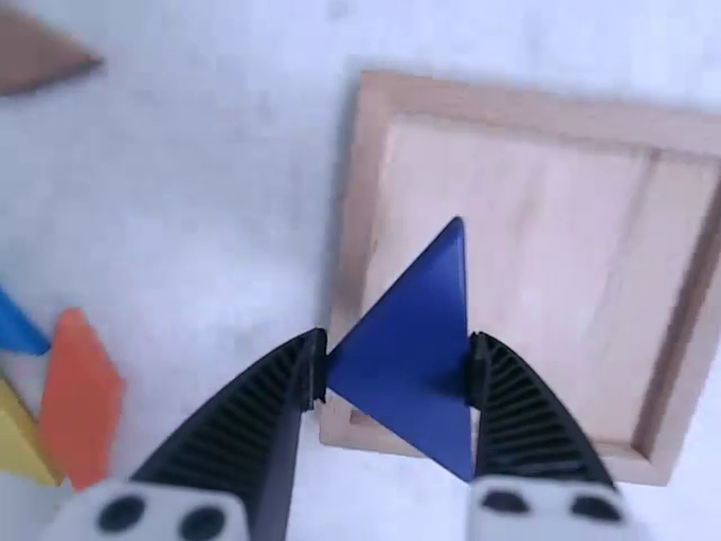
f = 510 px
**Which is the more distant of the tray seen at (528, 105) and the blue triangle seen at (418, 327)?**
the tray

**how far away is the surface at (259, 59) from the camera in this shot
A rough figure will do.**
14 cm

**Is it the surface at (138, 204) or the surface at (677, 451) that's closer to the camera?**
the surface at (138, 204)

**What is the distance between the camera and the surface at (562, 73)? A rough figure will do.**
14 cm

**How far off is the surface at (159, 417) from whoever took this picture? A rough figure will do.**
19 cm

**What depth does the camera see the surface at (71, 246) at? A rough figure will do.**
16 cm

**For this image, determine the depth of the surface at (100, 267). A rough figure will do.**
17 cm

